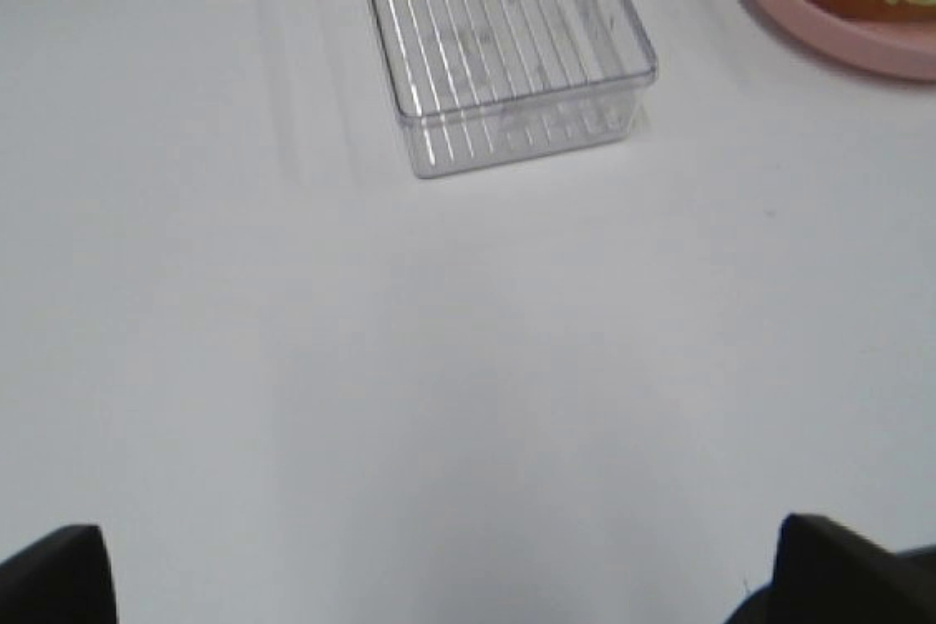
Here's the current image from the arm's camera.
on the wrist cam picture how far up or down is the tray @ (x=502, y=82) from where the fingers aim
Up by 2.2 in.
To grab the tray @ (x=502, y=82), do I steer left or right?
Right.
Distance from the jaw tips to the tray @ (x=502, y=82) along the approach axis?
15.6 in.
